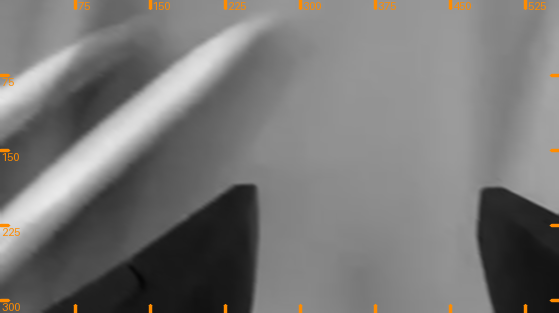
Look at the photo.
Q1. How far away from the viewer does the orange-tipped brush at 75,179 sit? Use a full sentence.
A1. Relative to the camera, the orange-tipped brush at 75,179 sits at a depth of 13.4 centimetres.

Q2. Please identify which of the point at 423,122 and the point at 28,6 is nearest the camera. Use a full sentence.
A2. Of the point at 28,6 and the point at 423,122, the one nearer the lens is the point at 28,6.

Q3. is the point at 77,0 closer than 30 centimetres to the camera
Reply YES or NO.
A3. YES

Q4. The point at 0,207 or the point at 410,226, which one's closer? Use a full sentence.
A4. Comparing the point at 410,226 with the point at 0,207, the nearer to the camera is the point at 0,207.

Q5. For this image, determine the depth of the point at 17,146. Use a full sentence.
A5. The point at 17,146 lies at roughly 13.7 centimetres from the camera.

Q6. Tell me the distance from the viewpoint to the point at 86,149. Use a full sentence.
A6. The estimated depth of the point at 86,149 from the camera is 13.4 centimetres.

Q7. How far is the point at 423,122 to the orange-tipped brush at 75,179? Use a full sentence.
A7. In the real scene, the point at 423,122 and the orange-tipped brush at 75,179 are separated by 9.8 centimetres, point to point.

